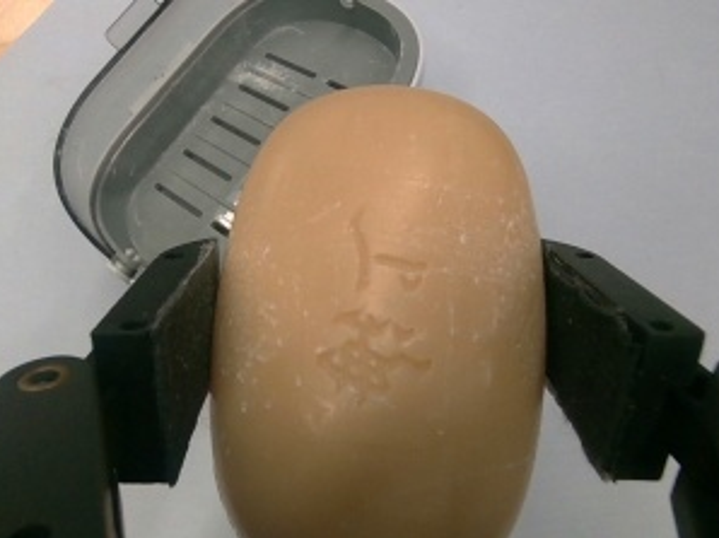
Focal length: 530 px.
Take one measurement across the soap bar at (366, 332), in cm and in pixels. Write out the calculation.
Physical size ~ 5.8 cm
Endpoints: (215, 332), (544, 332)
Size in the image = 544 - 215 = 329 px
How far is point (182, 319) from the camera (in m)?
0.083
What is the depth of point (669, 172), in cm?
21.0
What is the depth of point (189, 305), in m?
0.086
